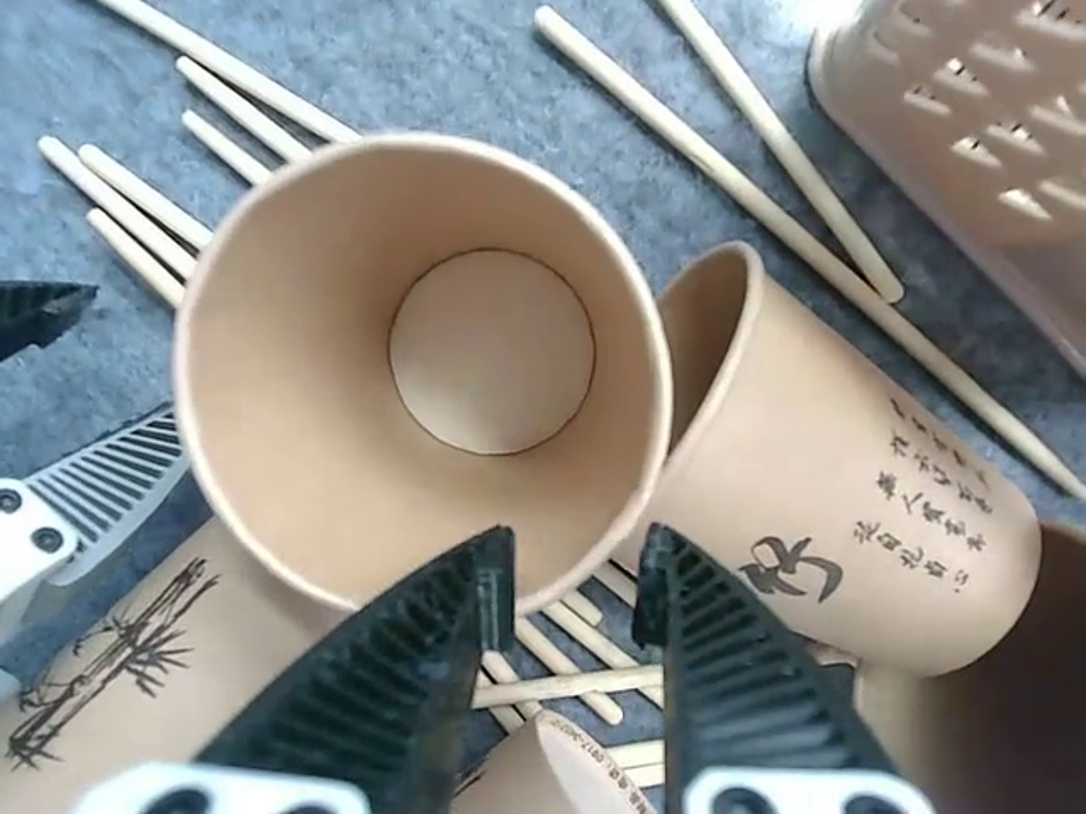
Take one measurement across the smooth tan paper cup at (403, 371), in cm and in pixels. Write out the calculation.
True size ≈ 7.3 cm
Endpoints: (175, 367), (669, 376)
Size in the image = √((669 − 175)² + (376 − 367)²) = 494 px
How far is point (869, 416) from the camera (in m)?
0.143
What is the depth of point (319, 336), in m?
0.154
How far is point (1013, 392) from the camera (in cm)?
20.3
